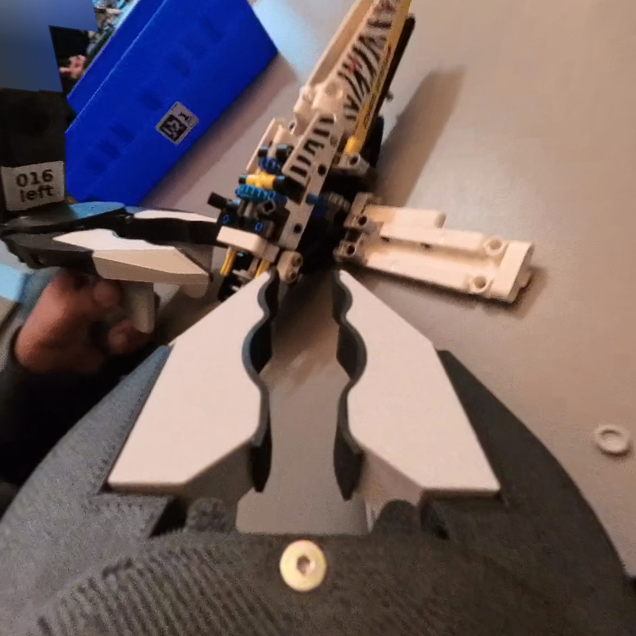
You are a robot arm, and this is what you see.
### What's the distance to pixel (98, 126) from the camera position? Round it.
38cm

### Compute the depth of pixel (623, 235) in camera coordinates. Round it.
14cm

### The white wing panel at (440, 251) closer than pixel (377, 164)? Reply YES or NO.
YES

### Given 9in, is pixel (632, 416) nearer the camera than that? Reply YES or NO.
YES

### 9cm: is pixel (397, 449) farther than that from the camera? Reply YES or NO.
NO

